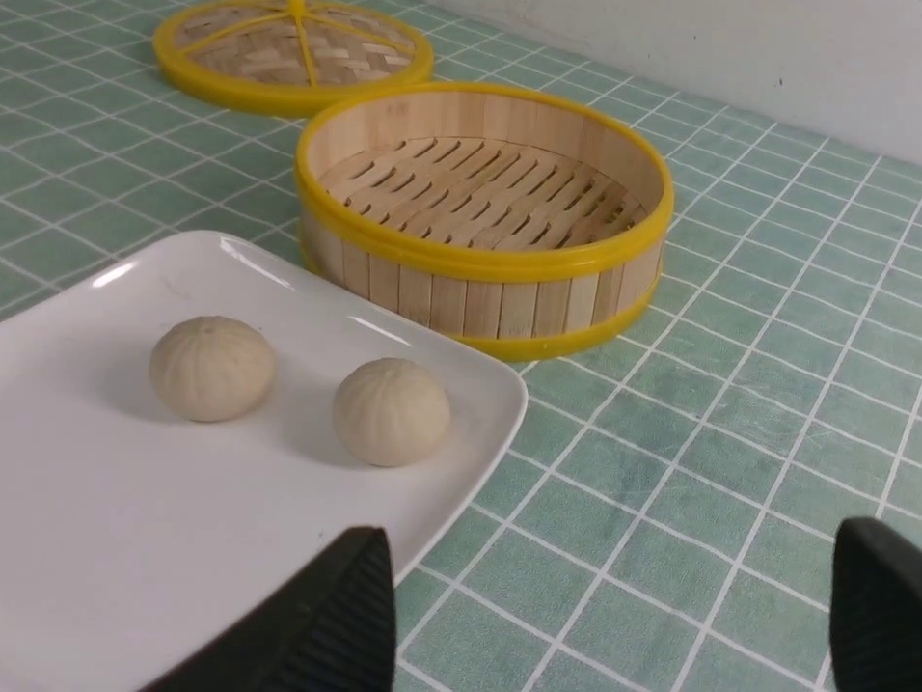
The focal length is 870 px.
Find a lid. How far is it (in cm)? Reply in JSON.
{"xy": [268, 56], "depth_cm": 71.2}
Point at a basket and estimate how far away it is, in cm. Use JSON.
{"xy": [486, 193], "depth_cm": 57.8}
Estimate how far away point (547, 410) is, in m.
0.459
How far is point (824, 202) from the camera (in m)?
0.695
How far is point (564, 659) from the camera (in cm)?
34.5
